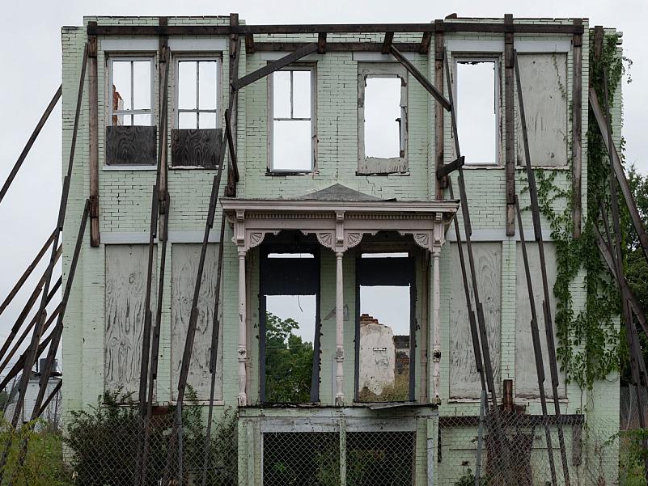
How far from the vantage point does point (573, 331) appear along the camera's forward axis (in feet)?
55.3

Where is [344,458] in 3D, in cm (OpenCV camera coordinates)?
(32, 339, 1472)

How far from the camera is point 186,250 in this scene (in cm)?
1684

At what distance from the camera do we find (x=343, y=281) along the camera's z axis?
56.5 ft

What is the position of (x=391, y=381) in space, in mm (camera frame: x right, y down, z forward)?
(1475, 3002, 20327)

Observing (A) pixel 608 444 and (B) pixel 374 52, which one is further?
(B) pixel 374 52

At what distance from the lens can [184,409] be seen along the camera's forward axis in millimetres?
16267

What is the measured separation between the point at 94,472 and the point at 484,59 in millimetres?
10050

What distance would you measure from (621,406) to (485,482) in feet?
41.6

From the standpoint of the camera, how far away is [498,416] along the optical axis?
14.2 metres

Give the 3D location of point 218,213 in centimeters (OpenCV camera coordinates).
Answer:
(-190, -54, 1681)

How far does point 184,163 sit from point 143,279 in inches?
87.6

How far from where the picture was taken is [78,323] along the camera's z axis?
16.9 meters

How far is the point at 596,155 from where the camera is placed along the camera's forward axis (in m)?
17.4

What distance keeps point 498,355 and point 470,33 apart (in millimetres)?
5916

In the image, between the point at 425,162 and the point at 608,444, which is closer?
the point at 608,444

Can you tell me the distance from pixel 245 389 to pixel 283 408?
0.98 m

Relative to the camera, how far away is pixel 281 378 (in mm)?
17188

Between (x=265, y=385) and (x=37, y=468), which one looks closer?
(x=37, y=468)

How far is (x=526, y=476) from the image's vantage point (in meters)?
15.4

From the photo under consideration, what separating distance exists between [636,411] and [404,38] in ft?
39.9
